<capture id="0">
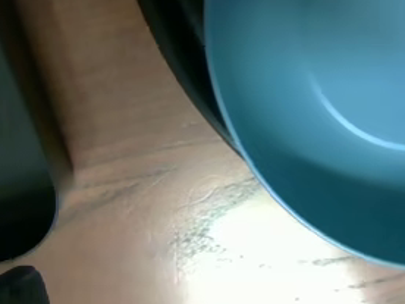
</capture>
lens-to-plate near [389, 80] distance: 0.22 m.
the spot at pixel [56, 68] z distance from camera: 0.23 m.
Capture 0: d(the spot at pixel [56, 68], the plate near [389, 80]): 0.16 m.
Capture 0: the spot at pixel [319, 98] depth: 0.22 m.
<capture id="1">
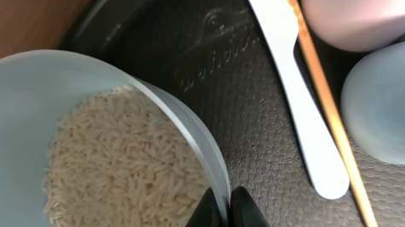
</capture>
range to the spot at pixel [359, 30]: 0.14 m.
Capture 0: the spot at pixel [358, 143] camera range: 0.22 m.
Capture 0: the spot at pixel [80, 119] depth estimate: 0.23 m.
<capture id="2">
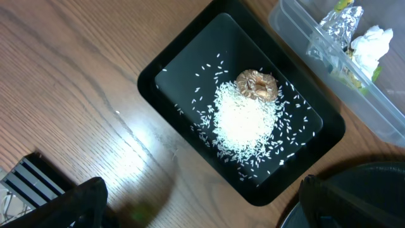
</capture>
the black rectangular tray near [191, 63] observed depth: 0.32 m.
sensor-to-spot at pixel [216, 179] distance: 0.35 m.
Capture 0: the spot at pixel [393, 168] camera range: 0.22 m.
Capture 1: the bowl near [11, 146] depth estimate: 0.12 m.
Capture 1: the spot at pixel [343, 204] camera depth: 0.17 m.
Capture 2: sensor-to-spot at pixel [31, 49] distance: 0.32 m.
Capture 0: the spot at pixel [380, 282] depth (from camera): 0.24 m.
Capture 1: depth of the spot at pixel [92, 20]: 0.18 m.
